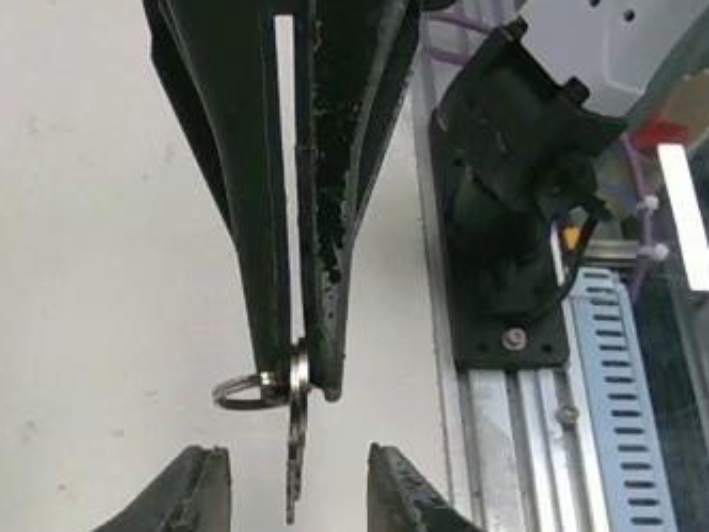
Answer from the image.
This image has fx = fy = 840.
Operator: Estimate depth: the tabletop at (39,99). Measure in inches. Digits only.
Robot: 22.7
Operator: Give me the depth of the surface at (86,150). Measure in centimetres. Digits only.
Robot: 55.9
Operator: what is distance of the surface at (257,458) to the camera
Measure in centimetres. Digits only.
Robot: 46.0
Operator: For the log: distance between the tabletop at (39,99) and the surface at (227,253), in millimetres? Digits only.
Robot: 180
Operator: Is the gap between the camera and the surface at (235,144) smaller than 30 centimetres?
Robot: Yes
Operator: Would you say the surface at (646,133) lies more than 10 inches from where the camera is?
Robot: Yes
